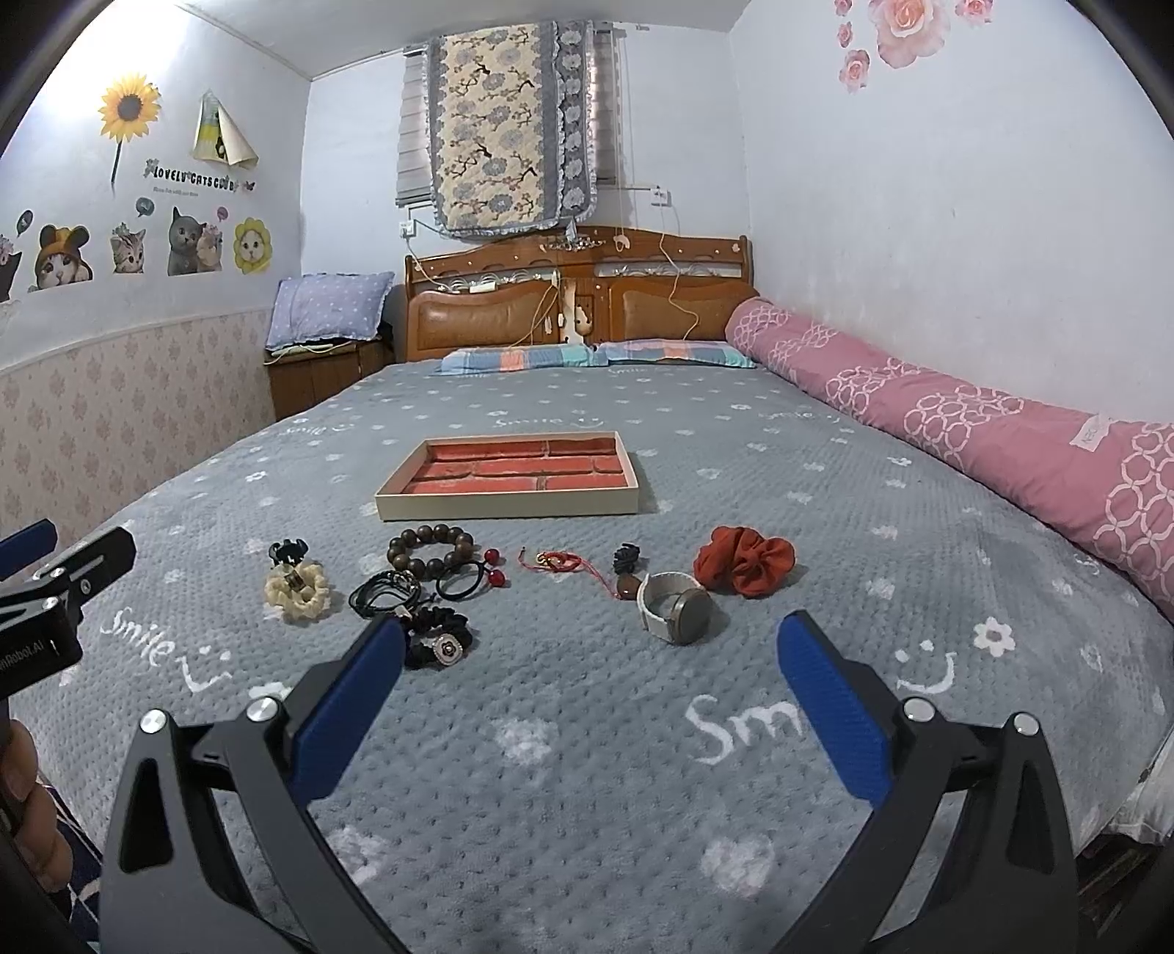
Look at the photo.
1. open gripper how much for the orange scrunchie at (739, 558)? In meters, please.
Probably around 0.057 m.
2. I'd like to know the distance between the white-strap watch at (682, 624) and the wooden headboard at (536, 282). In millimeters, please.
Approximately 2083 mm.
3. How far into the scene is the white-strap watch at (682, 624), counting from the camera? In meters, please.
Looks like 0.320 m.
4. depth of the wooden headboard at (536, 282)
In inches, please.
Looks like 81.4 in.
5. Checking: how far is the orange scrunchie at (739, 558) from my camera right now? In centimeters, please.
37.2 cm or so.
